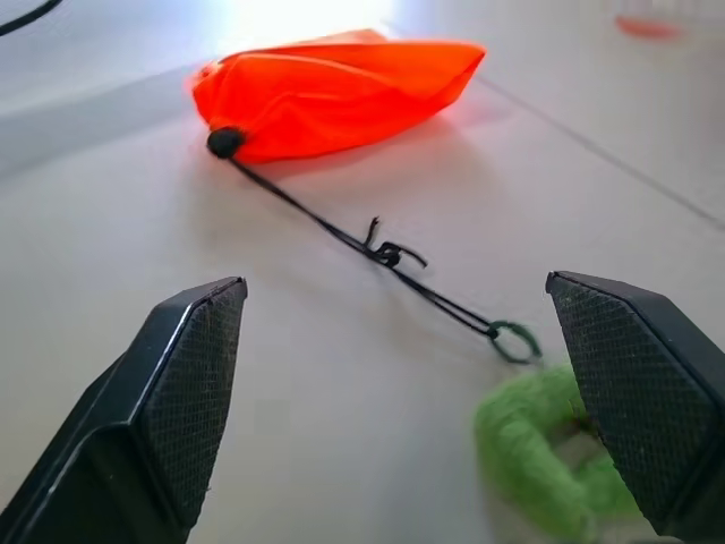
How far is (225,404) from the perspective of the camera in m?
0.084

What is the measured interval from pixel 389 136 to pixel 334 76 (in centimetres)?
5.4

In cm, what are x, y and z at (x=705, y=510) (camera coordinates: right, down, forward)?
(4.8, 3.3, 6.1)

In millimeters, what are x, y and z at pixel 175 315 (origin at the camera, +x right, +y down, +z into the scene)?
(-30, 7, 74)

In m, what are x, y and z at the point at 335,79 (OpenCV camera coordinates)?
(-0.013, -0.115, 0.268)

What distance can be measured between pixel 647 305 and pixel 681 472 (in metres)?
0.026

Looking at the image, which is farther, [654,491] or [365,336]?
[365,336]

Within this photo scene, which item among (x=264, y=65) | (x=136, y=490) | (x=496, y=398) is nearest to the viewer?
(x=136, y=490)

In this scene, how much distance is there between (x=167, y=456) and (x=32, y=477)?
15 mm

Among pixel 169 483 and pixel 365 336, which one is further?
pixel 365 336

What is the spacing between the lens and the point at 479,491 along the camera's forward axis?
14.4 cm

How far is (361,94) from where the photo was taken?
0.275 m

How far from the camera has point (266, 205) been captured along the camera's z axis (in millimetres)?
263

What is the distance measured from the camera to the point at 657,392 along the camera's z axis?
66 millimetres

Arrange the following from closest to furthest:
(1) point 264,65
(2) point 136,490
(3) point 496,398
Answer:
(2) point 136,490 → (3) point 496,398 → (1) point 264,65

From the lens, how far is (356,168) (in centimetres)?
28.6

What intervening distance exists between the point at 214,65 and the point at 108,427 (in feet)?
0.872

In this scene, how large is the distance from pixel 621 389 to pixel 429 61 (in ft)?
0.857

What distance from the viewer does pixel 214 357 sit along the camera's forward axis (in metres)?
0.080

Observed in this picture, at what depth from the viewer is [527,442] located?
0.143 meters

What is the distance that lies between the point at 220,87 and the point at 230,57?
0.023 m

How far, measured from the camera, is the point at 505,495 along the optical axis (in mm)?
144

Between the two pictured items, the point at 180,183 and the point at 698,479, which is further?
the point at 180,183
